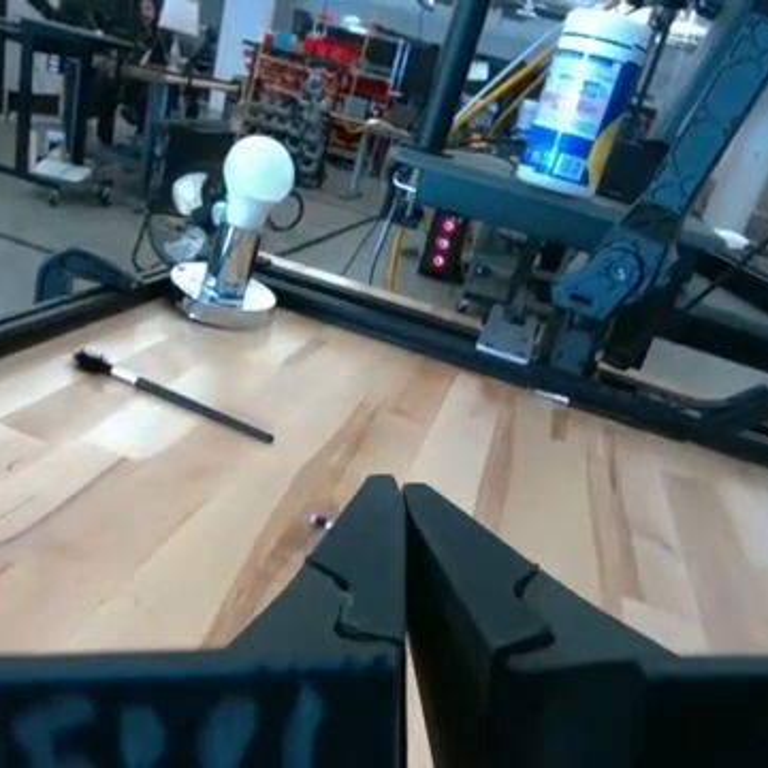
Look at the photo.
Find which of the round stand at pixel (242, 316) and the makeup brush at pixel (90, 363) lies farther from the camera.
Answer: round stand
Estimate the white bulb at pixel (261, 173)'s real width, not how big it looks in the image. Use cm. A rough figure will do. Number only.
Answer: 6
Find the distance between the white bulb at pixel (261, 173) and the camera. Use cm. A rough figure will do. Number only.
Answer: 56
